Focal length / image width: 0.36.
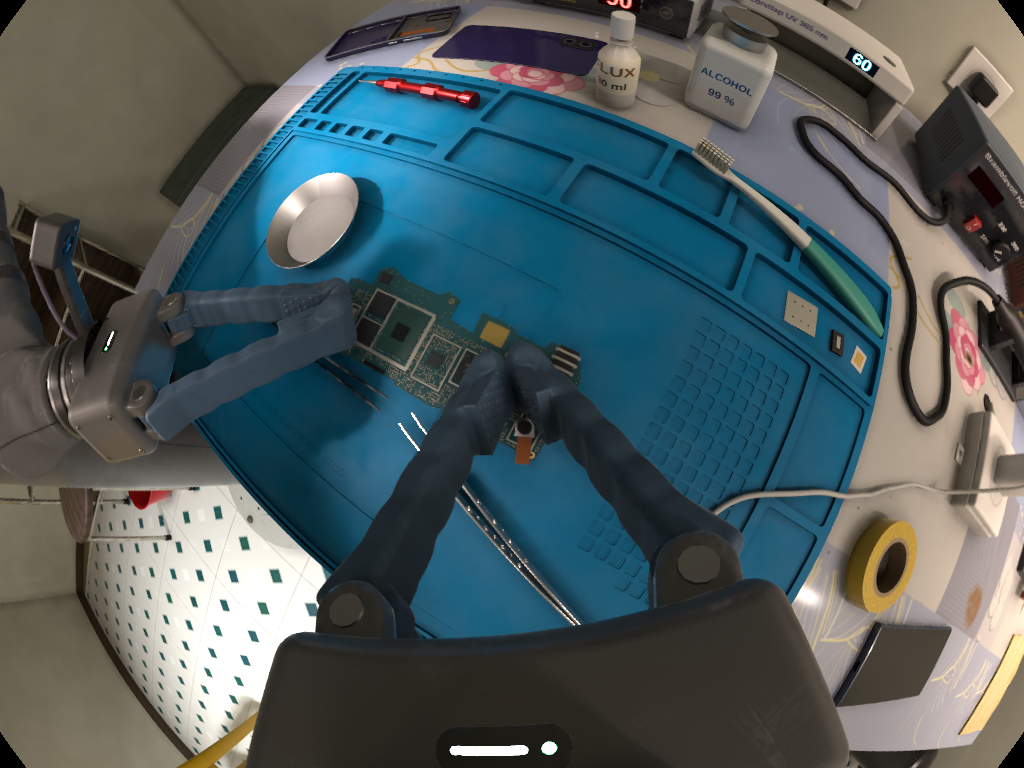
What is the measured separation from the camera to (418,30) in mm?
273

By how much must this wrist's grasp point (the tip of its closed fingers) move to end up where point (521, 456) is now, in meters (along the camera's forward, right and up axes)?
(0.006, 0.005, -0.040)

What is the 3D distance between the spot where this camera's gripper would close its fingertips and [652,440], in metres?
0.079

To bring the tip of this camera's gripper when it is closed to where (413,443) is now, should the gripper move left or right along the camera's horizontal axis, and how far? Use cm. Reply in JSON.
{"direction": "left", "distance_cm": 5.0}

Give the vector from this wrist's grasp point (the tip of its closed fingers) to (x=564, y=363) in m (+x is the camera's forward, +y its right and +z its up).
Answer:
(0.010, 0.027, 0.006)

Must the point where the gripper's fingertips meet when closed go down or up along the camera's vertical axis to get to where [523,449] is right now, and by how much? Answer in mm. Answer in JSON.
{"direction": "down", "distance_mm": 37}

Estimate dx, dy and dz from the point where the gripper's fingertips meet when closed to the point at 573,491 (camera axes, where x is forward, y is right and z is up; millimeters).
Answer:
(2, 31, -58)

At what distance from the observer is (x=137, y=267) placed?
39.74 inches

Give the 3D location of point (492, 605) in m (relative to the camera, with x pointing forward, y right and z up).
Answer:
(0.173, -0.010, -0.117)

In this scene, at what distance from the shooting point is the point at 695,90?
0.642ft

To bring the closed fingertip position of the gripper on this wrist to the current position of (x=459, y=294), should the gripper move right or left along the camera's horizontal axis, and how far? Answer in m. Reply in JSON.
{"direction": "left", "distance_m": 0.029}

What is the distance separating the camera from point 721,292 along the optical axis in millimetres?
182

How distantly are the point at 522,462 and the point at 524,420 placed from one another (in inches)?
0.84

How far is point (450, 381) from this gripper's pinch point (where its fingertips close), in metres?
0.036

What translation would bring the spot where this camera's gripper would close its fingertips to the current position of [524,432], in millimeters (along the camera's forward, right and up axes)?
(2, 7, -27)

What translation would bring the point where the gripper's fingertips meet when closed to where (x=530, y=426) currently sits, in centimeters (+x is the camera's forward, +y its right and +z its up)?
(0.2, 1.0, -2.5)

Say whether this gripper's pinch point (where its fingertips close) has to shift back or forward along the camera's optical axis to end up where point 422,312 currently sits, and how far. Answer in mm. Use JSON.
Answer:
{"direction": "forward", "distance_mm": 27}

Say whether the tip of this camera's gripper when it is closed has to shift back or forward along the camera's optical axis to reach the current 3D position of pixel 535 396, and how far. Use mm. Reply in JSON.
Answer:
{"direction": "back", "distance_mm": 40}
